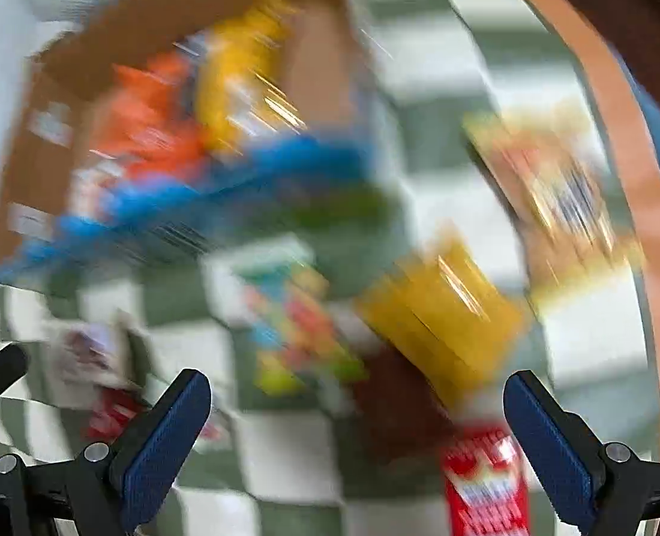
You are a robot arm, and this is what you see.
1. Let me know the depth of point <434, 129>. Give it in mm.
Approximately 239 millimetres.
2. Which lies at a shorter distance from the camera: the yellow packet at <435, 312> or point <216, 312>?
Pretty sure it's the yellow packet at <435, 312>.
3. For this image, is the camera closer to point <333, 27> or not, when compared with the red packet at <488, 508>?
no
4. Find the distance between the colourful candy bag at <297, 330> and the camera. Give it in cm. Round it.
Estimated at 25 centimetres.
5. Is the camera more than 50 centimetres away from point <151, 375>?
no
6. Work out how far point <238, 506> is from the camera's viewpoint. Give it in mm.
About 256 millimetres.
